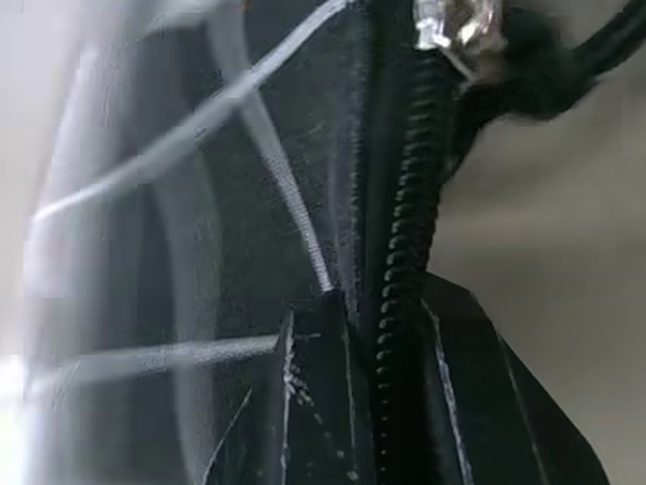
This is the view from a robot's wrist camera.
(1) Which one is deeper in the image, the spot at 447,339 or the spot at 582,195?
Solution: The spot at 582,195.
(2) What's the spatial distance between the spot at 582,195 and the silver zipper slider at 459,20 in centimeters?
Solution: 6.8 centimetres.
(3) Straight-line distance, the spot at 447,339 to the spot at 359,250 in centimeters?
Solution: 1.4 centimetres.
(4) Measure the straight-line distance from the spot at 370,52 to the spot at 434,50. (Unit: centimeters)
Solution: 1.1 centimetres.
